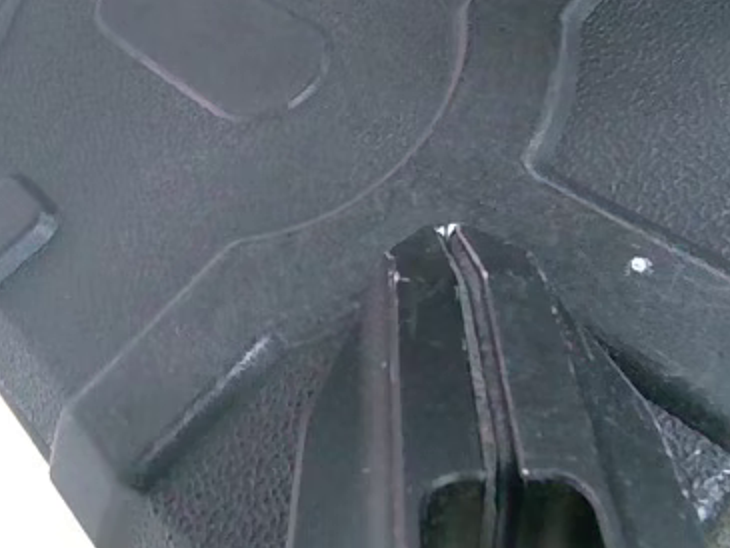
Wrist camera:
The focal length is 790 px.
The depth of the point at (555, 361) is 3 inches.
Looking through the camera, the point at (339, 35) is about 6 inches away.
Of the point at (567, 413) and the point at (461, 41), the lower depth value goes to the point at (567, 413).
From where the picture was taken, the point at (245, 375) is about 5 inches away.
